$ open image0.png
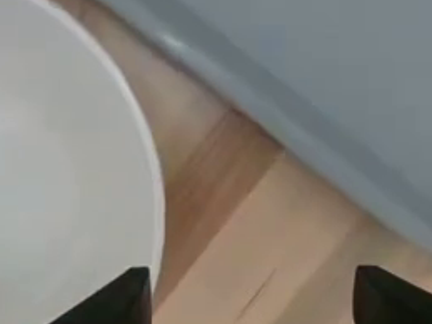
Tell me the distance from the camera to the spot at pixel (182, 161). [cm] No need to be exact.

24 cm

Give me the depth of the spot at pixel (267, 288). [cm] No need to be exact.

24 cm

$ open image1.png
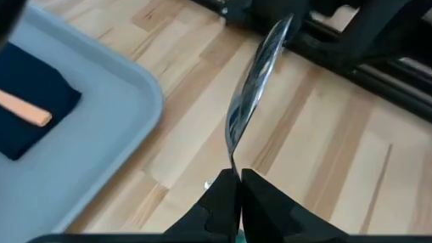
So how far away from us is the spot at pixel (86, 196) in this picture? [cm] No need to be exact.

28 cm

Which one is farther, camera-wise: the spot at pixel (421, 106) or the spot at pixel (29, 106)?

the spot at pixel (421, 106)

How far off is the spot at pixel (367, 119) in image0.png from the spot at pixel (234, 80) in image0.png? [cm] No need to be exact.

6 cm

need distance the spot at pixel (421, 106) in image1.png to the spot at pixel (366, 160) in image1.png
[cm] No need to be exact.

13 cm

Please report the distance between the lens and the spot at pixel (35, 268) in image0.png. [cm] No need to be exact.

24 cm

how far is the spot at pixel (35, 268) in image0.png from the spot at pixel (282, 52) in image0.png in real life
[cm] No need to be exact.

14 cm

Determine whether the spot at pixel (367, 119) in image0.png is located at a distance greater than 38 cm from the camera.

no

